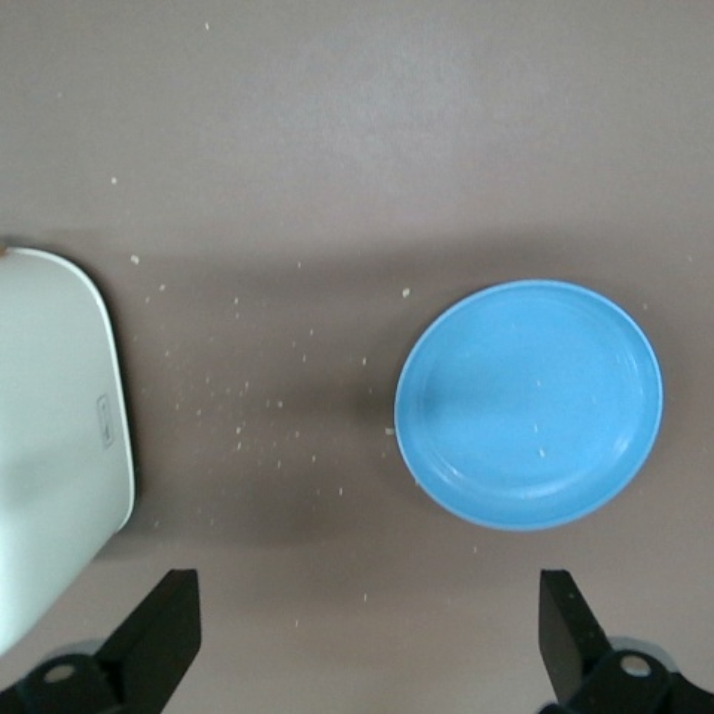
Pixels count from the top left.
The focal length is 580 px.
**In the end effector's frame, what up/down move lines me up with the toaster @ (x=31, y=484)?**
down by 2.1 centimetres

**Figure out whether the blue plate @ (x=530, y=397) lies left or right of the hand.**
right

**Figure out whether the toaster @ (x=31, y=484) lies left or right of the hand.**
left

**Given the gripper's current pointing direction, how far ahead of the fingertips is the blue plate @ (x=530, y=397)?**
roughly 28.1 centimetres

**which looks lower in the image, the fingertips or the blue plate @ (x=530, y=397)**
the fingertips

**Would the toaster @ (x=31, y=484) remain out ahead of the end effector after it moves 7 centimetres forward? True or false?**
true

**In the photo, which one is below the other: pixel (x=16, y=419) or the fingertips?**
the fingertips

